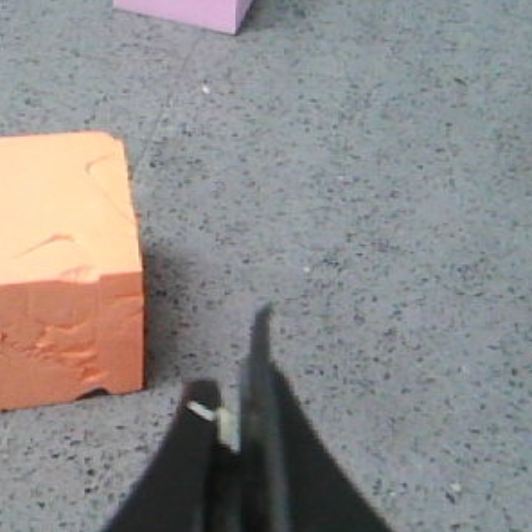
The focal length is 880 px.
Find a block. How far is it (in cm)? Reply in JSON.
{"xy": [20, 263], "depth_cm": 23.8}
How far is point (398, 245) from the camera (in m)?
0.33
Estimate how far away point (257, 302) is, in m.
0.31
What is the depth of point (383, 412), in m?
0.28
